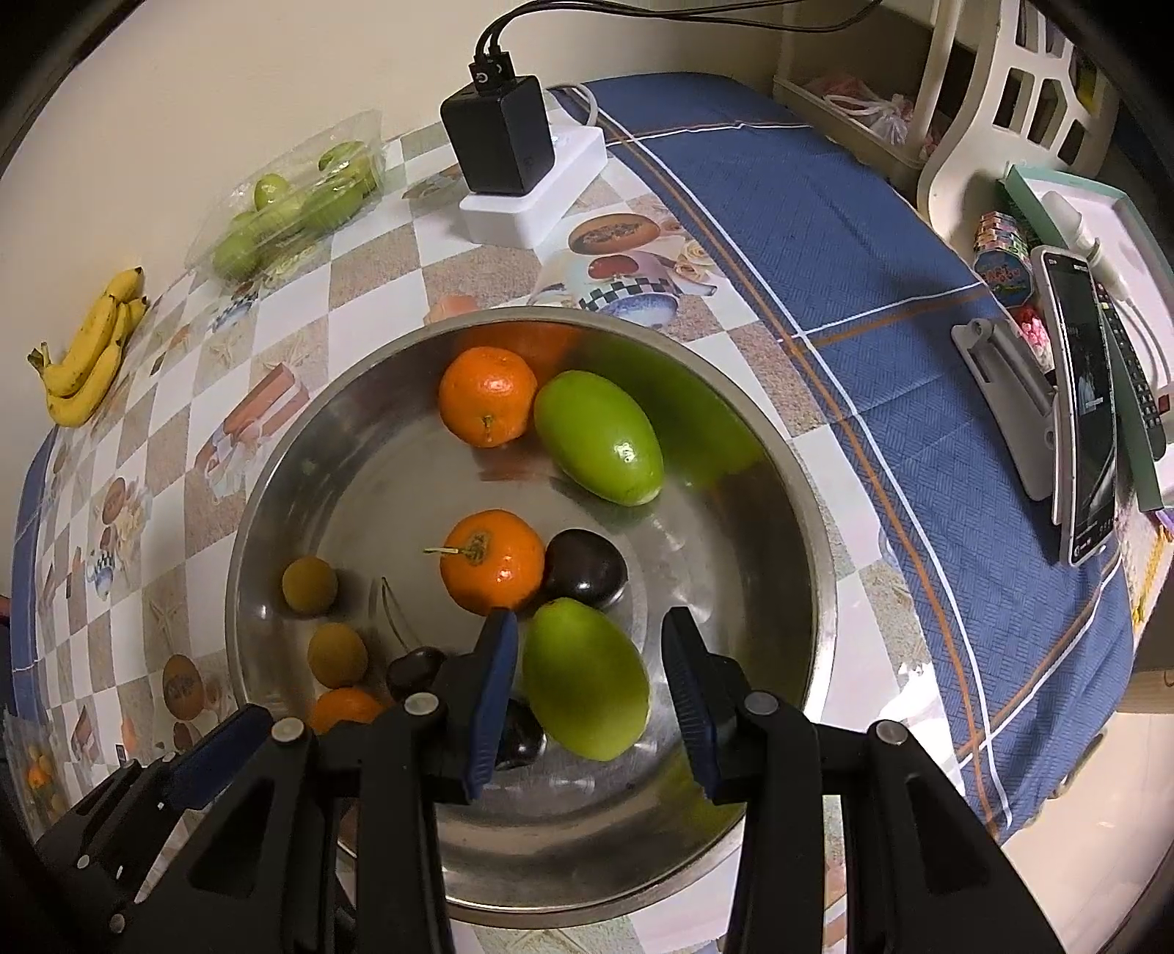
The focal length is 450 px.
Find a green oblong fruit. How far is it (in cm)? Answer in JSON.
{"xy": [593, 428], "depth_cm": 15.0}
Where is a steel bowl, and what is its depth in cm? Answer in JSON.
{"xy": [569, 839], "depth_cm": 13.2}
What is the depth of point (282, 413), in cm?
21.1
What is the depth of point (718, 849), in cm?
10.3
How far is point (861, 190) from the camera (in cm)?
22.8
